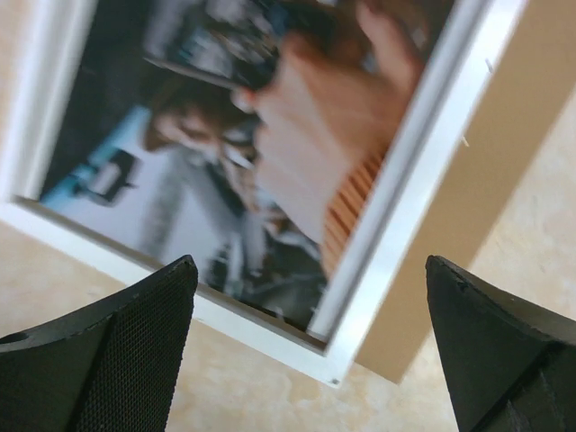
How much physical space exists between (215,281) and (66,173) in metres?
0.162

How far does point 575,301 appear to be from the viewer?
0.893 feet

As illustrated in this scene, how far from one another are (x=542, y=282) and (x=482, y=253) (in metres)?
0.048

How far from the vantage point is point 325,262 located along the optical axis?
1.004ft

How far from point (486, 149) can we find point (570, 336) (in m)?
0.229

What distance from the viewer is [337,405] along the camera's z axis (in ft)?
1.071

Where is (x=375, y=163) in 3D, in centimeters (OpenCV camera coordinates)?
(6.6, -3.9, 28.6)

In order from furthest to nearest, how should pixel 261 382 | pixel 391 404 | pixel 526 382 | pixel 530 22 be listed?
pixel 261 382
pixel 391 404
pixel 530 22
pixel 526 382

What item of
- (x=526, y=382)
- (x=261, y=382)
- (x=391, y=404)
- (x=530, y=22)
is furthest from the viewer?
(x=261, y=382)

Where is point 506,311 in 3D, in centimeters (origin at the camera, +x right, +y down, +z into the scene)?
(5.1, 2.3, 8.8)

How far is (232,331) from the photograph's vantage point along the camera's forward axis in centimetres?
31.1

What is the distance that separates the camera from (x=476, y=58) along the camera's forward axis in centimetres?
24.1

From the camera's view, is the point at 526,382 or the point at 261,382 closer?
the point at 526,382

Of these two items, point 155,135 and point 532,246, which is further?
point 155,135

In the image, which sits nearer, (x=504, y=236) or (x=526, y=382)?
(x=526, y=382)

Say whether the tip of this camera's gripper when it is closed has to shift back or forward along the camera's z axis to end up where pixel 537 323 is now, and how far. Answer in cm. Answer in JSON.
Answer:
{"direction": "back", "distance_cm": 6.9}

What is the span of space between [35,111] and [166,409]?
32.7 cm

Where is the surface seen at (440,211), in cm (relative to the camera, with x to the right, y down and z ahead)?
(11.4, -0.4, 28.4)

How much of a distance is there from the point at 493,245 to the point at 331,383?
162 millimetres

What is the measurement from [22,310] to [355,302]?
321 mm

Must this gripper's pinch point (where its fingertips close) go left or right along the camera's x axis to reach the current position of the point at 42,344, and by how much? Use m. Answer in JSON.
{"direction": "left", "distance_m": 0.054}

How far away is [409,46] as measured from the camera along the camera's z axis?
269mm

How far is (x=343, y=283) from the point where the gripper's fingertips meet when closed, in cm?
16.3

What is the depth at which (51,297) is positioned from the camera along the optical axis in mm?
375

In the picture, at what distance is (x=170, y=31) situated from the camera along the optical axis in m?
0.308

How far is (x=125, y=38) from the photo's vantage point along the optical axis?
318mm

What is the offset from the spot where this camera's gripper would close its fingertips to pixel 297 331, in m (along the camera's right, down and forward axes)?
(-0.001, 0.074, 0.166)
